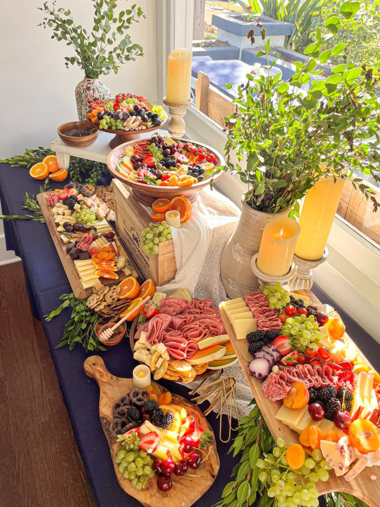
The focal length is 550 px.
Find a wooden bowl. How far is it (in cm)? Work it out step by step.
Pixel: (157, 190)
Endpoints: (110, 172), (218, 178)
Span in the image = √((218 − 110)² + (178 − 172)²) = 108 px
Actual span ≈ 28.5 cm
Depth = focal length × actual span / span in the image = 550 × 28.5 / 108 = 145.1 cm
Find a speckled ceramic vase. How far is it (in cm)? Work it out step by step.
Pixel: (244, 251)
Endpoints: (230, 297), (256, 211)
Span in the image = √((256 − 230)² + (297 − 211)²) = 90 px
Actual span ≈ 22.4 cm
Depth = focal length × actual span / span in the image = 550 × 22.4 / 90 = 136.9 cm
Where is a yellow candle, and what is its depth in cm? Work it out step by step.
Pixel: (318, 217)
Endpoints: (305, 258), (330, 177)
Span in the image = √((330 − 305)² + (258 − 177)²) = 85 px
Actual span ≈ 19.5 cm
Depth = focal length × actual span / span in the image = 550 × 19.5 / 85 = 126.2 cm
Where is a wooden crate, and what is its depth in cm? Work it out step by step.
Pixel: (131, 236)
Endpoints: (112, 183), (167, 282)
Span in the image = √((167 − 112)² + (282 − 183)²) = 113 px
Actual span ≈ 32.1 cm
Depth = focal length × actual span / span in the image = 550 × 32.1 / 113 = 156.2 cm
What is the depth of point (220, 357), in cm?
130.1
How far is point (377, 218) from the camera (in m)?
1.403
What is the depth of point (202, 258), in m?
1.473
